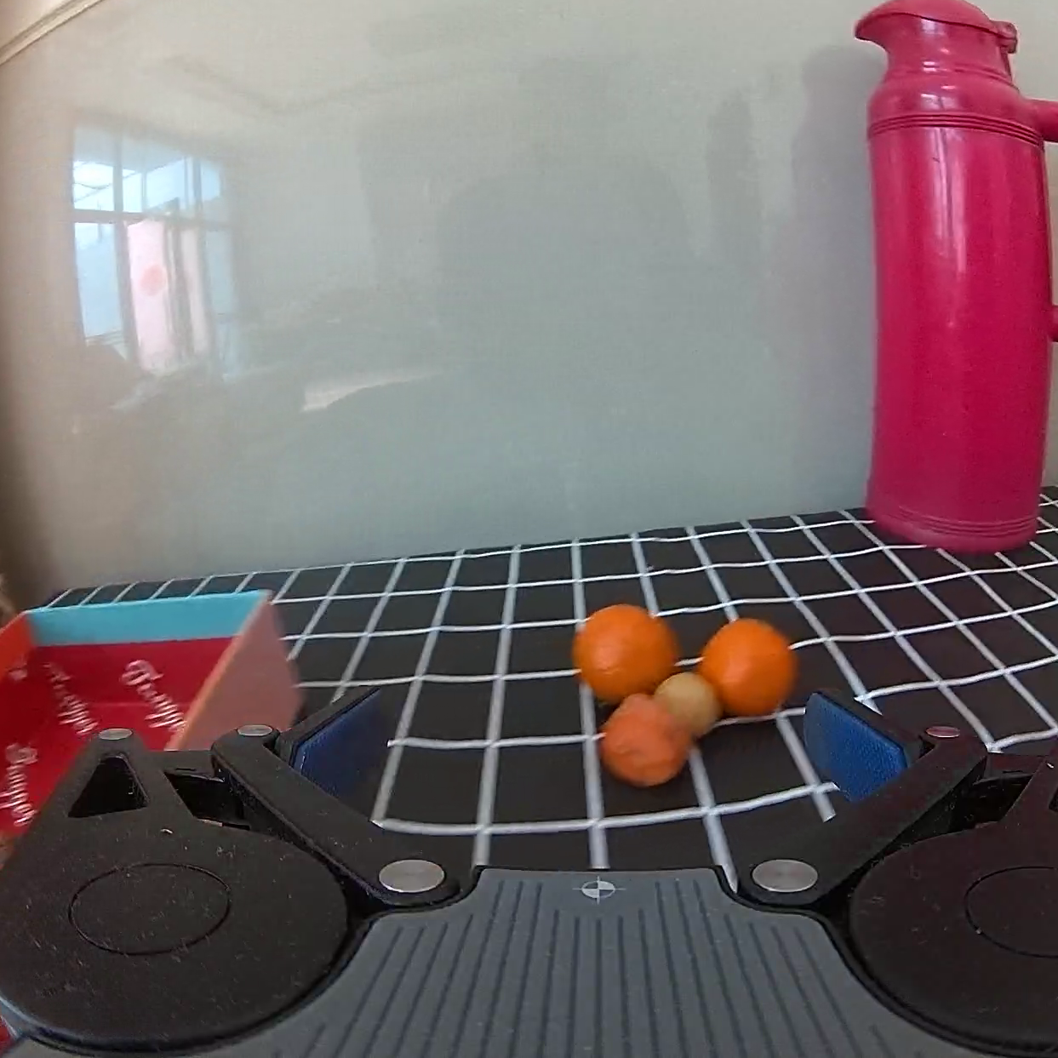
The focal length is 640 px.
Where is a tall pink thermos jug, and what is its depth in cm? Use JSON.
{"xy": [970, 322], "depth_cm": 32.9}
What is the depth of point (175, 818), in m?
0.06
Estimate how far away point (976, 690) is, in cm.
24.3
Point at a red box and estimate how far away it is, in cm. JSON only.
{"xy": [180, 671], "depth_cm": 25.8}
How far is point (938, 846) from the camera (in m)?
0.06
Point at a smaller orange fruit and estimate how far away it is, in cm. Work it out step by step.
Location: (643, 748)
Edge pixels: (609, 716), (677, 773)
Size in the image = sqrt((677 - 609)^2 + (773 - 716)^2) = 89 px
Physical size ≈ 3.1 cm
Distance = focal length * physical size / size in the image = 640 * 3.1 / 89 = 22.3 cm
